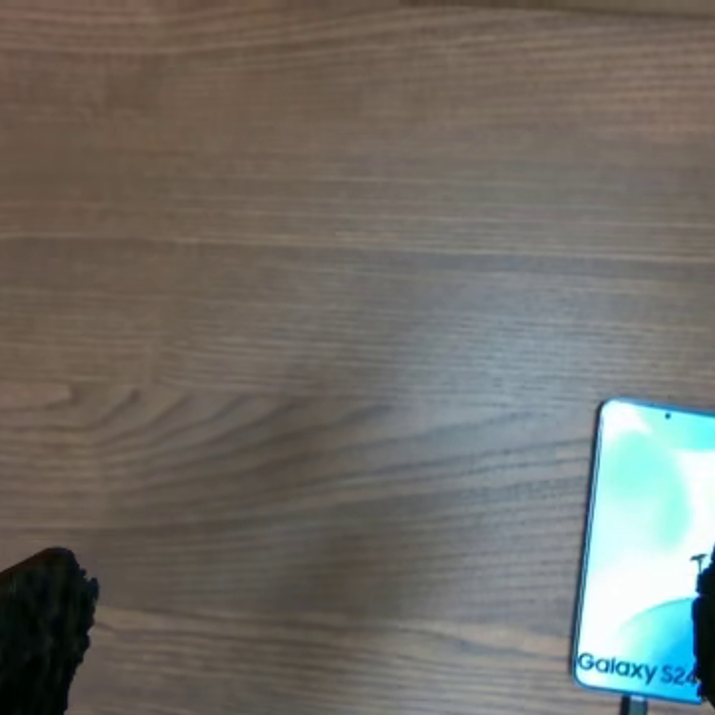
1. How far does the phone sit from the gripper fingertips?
About 0.307m
